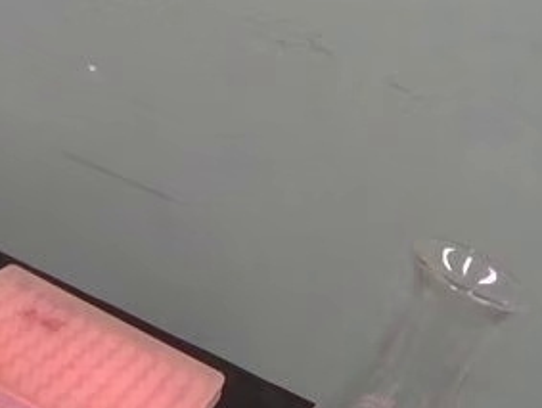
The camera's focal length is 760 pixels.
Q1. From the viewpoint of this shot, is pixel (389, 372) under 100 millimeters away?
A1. No.

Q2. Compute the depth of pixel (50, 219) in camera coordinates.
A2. Around 747 millimeters.

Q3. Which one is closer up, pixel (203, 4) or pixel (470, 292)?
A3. Pixel (470, 292).

